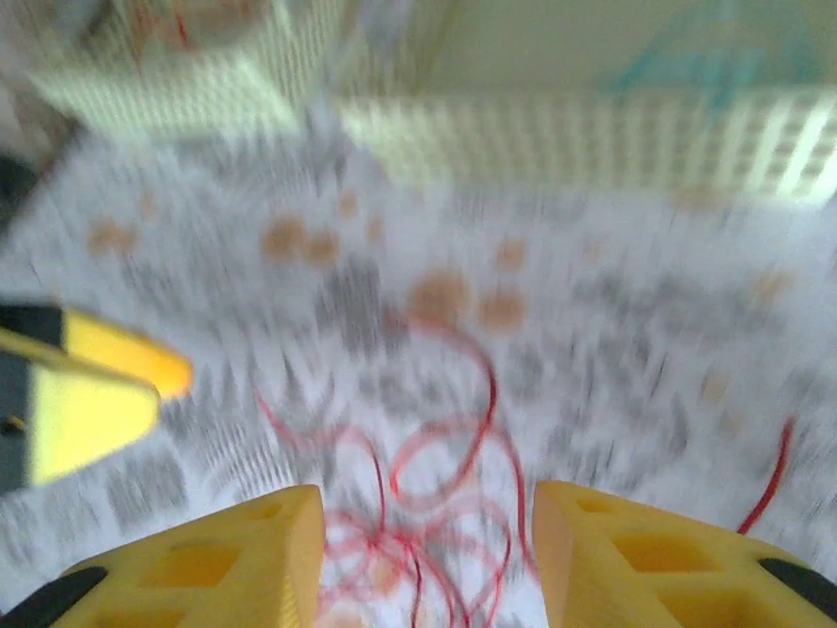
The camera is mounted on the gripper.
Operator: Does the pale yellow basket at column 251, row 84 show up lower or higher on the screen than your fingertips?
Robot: Higher.
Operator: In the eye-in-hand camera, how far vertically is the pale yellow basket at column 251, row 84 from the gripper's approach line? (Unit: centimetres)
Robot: 6.6 cm up.
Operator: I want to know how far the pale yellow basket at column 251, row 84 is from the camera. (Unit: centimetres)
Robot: 39.6 cm.
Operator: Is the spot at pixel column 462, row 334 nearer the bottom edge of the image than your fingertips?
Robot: No.
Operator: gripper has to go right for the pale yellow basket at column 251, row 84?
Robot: No.
